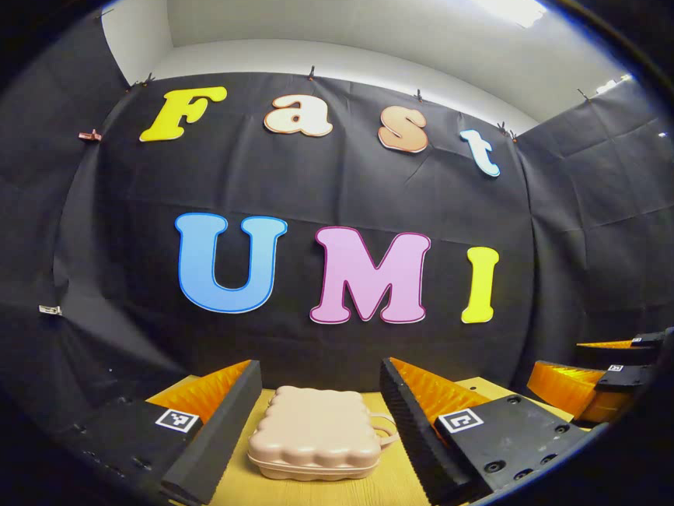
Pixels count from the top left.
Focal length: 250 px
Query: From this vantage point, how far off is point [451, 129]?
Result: Roughly 86 centimetres from the viewpoint.
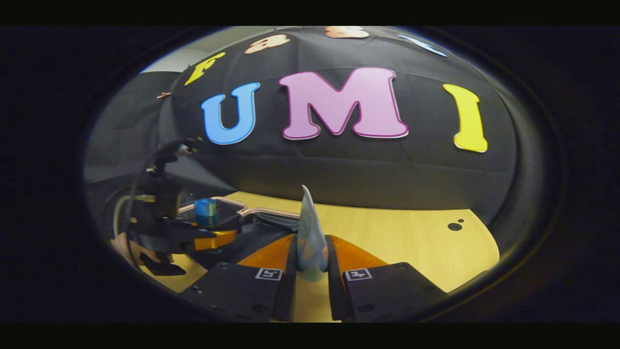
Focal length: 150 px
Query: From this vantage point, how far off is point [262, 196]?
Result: Roughly 68 centimetres from the viewpoint.
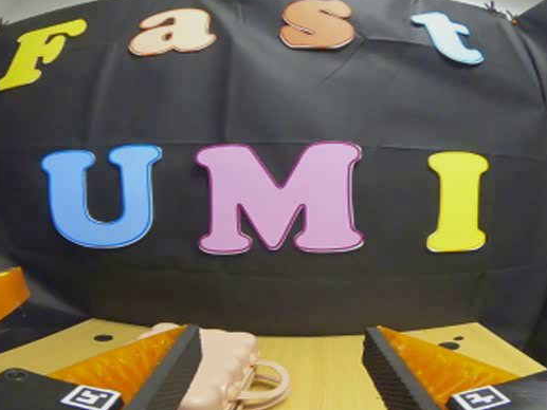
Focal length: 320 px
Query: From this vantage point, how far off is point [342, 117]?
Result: Roughly 67 centimetres from the viewpoint.
